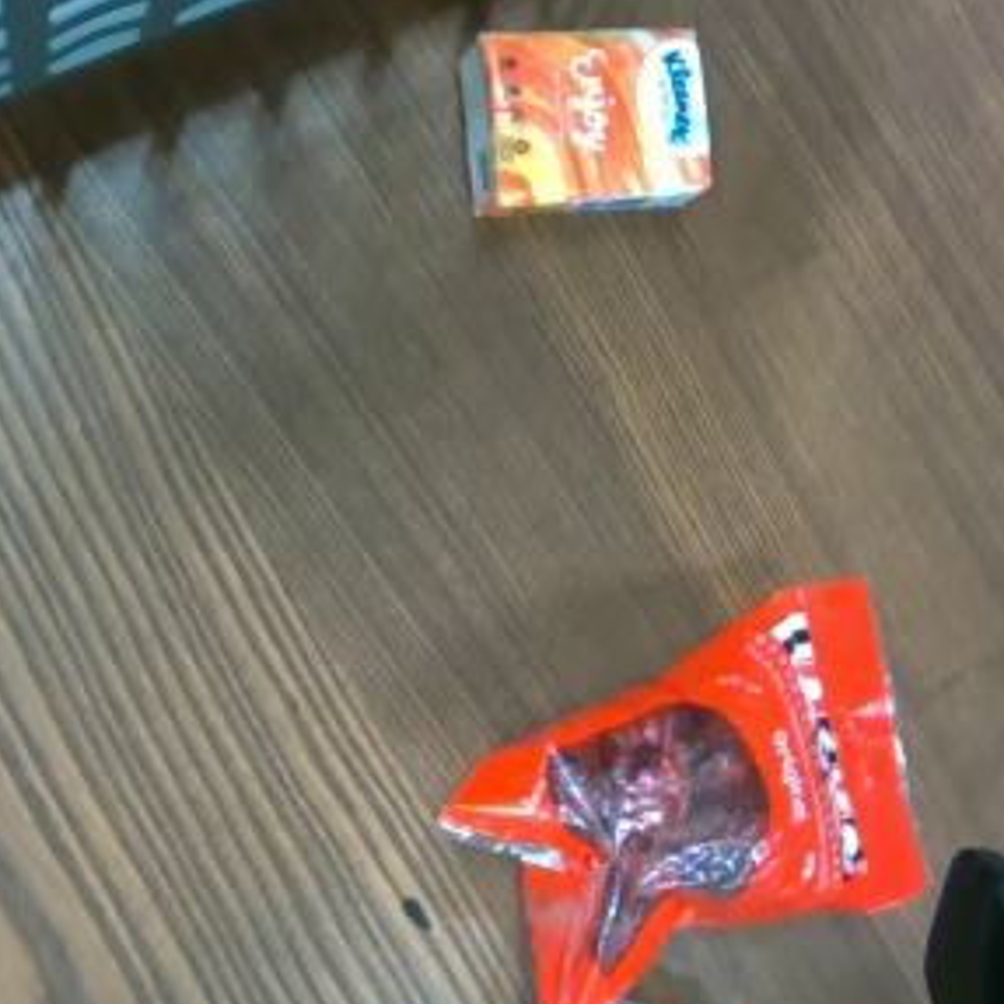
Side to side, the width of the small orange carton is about 2.1 inches.
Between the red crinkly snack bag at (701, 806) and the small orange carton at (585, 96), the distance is 8.7 inches.
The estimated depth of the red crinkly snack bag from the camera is 13.5 inches.
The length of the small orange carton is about 3.0 inches.
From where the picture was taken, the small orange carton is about 13.8 inches away.
